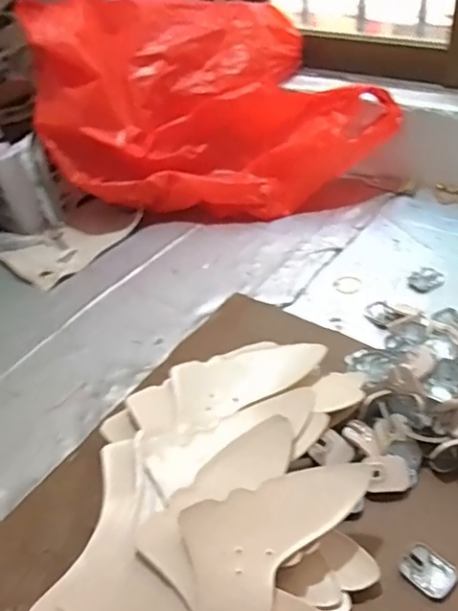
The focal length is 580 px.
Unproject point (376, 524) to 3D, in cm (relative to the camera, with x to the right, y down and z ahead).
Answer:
(11.9, 17.6, 44.0)

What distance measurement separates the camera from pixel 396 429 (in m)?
0.48

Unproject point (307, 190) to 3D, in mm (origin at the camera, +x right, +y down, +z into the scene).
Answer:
(114, -163, 839)

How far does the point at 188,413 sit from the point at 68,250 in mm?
405

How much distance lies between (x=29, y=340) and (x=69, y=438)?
0.17 metres

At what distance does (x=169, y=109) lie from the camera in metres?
0.87

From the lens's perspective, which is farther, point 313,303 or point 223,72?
point 223,72

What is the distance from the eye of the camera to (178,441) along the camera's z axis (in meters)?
0.48

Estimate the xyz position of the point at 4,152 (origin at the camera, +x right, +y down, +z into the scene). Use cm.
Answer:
(-29.0, -19.6, 81.2)

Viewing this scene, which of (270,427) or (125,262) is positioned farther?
(125,262)

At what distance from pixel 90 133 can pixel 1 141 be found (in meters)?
0.13

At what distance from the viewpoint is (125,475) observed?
0.45 meters

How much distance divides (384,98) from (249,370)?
18.57 inches

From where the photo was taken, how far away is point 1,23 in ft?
3.48

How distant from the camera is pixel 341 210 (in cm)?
81.6

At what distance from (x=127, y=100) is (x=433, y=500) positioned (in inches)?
25.77

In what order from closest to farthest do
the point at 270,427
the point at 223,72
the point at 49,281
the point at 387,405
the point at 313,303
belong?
the point at 270,427 < the point at 387,405 < the point at 313,303 < the point at 49,281 < the point at 223,72

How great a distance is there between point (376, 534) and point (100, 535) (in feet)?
0.69

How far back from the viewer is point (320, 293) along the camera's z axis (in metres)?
0.69

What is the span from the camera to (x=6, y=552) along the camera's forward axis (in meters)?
0.47

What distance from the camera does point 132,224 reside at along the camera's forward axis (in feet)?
2.80

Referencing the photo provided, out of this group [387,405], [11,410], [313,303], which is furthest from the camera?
[313,303]

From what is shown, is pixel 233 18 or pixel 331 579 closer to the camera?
pixel 331 579
